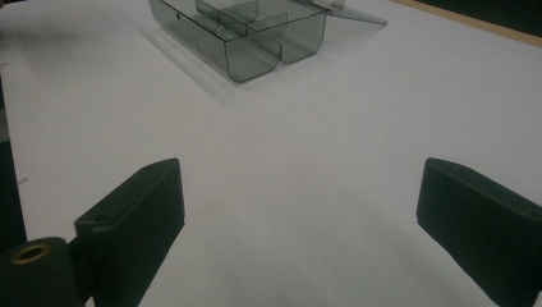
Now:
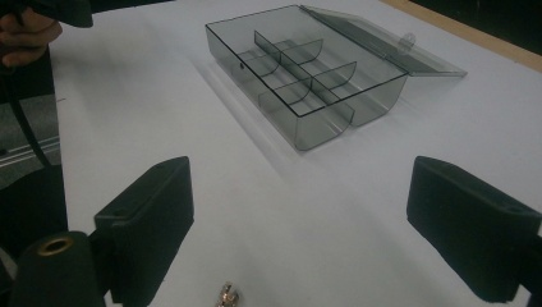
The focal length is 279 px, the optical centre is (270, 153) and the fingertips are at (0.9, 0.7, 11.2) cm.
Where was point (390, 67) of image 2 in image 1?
[312, 9]
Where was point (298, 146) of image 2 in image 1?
[233, 77]
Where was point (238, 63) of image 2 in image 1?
[176, 15]
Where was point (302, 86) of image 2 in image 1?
[238, 35]
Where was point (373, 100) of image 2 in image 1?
[300, 42]
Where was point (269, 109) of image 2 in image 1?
[210, 56]
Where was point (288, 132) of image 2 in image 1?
[223, 67]
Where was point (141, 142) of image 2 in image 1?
[89, 90]
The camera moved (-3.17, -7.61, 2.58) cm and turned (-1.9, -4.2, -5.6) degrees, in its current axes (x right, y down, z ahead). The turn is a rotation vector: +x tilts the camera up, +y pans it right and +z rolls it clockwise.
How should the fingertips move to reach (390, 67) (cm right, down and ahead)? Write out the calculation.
In image 1: (312, 9)
Lens distortion: small
With the camera's turn undone = (312, 9) rotated by (1.9, 4.2, 5.6) degrees = (349, 1)
Parallax in y = 1 - 67 = -66 px
Pixels from centre = 1 - 153 = -152 px
Depth = (focal length * move down - pixels from centre * move ahead) / parallax = (279 * (-7.61) - (-152) * 2.58) / (-66) = (-2123.19 - (-392.16)) / (-66) = -1731.03 / (-66) = 26.2 cm
Right of the camera = (x - centre x) * depth / focal length = (390 - 270) * 26.2 / 279 = 11.3 cm
Down from the camera = (y - centre y) * depth / focal length = (67 - 153) * 26.2 / 279 = -8.1 cm
From the fingertips = (right, down, depth) - fingertips = (11.3, -8.1, 26.2) - (0.9, 0.7, 11.2) = (10.4, -8.8, 15.0) cm
Would the fingertips close on that exact spot? no
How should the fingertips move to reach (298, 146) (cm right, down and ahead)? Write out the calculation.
In image 1: (233, 77)
Lens distortion: small
With the camera's turn undone = (233, 77) rotated by (1.9, 4.2, 5.6) degrees = (261, 65)
Parallax in y = 65 - 146 = -81 px
Pixels from centre = 65 - 153 = -88 px
Depth = (focal length * move down - pixels from centre * move ahead) / parallax = (279 * (-7.61) - (-88) * 2.58) / (-81) = (-2123.19 - (-227.04)) / (-81) = -1896.15 / (-81) = 23.4 cm
Right of the camera = (x - centre x) * depth / focal length = (298 - 270) * 23.4 / 279 = 2.3 cm
Down from the camera = (y - centre y) * depth / focal length = (146 - 153) * 23.4 / 279 = -0.6 cm
From the fingertips = (right, down, depth) - fingertips = (2.3, -0.6, 23.4) - (0.9, 0.7, 11.2) = (1.4, -1.3, 12.2) cm
Would the fingertips close on that exact spot? no
